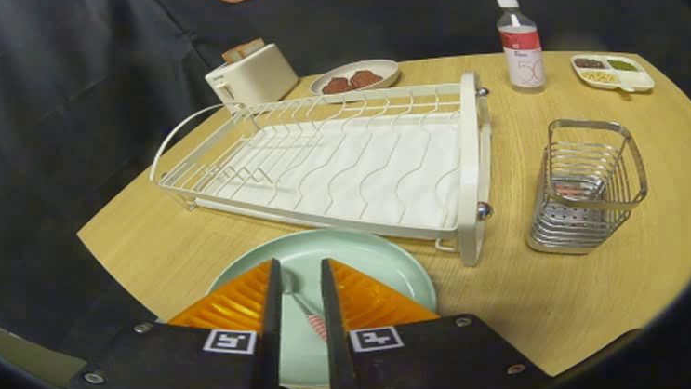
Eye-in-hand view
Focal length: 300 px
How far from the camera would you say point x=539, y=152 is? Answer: around 12.4 in
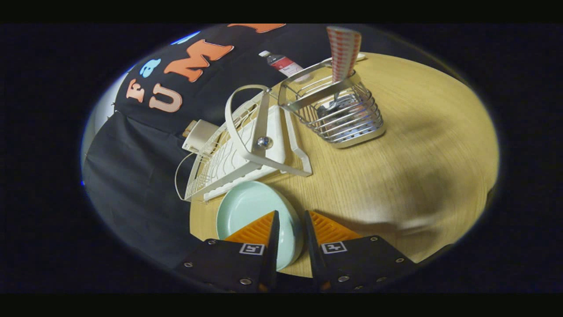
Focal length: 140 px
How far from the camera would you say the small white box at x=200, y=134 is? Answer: around 22.6 in
